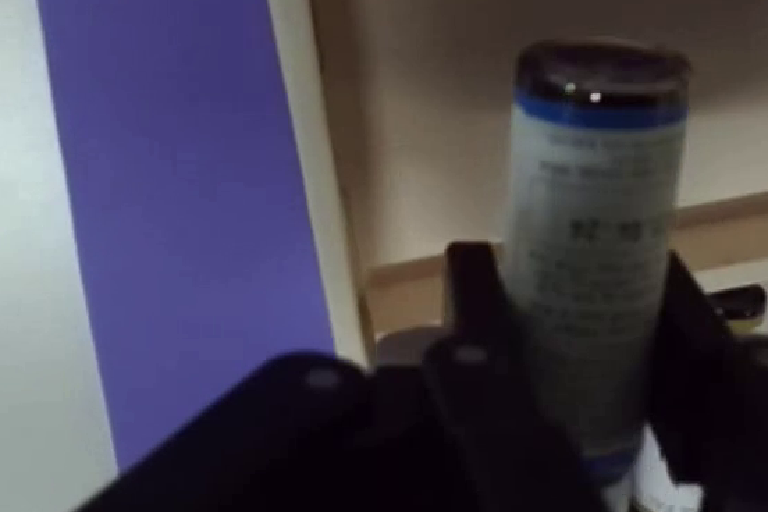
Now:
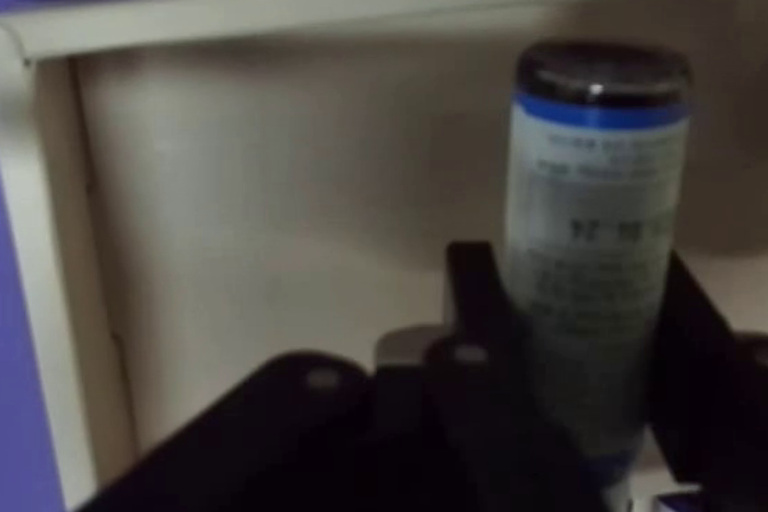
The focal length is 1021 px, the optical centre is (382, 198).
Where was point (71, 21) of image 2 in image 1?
out of view
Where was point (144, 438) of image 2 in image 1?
[367, 275]
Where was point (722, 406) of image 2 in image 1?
on the gripper
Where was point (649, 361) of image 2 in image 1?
on the gripper
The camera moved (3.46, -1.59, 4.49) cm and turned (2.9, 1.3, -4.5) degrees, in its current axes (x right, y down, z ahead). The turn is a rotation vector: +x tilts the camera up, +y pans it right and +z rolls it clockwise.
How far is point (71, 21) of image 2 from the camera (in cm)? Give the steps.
In image 1: out of view, so can't triangulate
Depth: about 14.9 cm
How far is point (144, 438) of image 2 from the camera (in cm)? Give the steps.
In image 1: (367, 275)
Lens distortion: small
Corrected for the turn = (367, 275) rotated by (-2.9, -1.3, 4.5) degrees = (336, 325)
Disparity in x = 336 - 144 = 192 px
Pixels from centre = 336 - 382 = -46 px
Depth = (focal length * move right - pixels from centre * move ahead) / disparity = (1021 * 3.46 - (-46) * 4.49) / 192 = (3532.66 - (-206.54)) / 192 = 3739.2 / 192 = 19.5 cm
